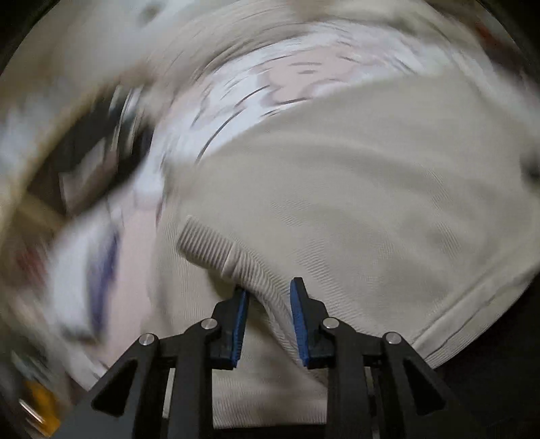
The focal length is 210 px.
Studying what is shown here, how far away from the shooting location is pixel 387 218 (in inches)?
5.48

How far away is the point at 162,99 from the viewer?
589 mm

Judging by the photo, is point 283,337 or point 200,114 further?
point 200,114

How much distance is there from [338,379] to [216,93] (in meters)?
0.603

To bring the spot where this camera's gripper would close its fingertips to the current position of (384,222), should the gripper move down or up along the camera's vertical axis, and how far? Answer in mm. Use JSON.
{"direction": "up", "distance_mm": 42}

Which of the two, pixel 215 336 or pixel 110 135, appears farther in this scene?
pixel 110 135

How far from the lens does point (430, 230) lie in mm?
118

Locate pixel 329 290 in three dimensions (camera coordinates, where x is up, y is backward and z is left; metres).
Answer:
(-0.039, -0.129, -0.041)

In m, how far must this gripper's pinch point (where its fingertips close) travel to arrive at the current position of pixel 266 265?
0.027

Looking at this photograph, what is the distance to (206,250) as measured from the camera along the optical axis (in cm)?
11.4

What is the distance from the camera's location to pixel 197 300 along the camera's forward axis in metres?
0.161

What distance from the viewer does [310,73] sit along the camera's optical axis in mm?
326

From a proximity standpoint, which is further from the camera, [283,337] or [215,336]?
[283,337]

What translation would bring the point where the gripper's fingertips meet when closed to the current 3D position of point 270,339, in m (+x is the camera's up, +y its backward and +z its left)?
(-0.038, 0.005, -0.002)

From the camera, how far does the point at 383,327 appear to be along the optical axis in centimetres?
10.0

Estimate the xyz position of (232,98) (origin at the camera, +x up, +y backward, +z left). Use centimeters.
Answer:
(29.7, -39.2, 8.0)

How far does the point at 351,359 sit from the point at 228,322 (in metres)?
0.051

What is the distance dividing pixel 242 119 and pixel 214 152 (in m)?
0.091

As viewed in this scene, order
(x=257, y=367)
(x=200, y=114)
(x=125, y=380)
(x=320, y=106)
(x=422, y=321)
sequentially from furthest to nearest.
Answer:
(x=200, y=114) → (x=320, y=106) → (x=257, y=367) → (x=422, y=321) → (x=125, y=380)

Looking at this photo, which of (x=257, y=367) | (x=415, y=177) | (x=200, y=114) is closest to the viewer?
(x=257, y=367)

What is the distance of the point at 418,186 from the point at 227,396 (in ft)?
0.746

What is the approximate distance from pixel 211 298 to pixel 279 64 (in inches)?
21.96

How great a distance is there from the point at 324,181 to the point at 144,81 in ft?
3.310

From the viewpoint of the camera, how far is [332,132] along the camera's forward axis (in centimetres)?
20.9

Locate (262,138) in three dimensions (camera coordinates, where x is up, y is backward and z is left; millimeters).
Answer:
(122, -254, 7)

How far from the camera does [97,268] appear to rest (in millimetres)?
236

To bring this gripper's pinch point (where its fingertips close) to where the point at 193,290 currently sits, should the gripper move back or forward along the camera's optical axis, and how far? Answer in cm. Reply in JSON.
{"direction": "forward", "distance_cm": 3.8}
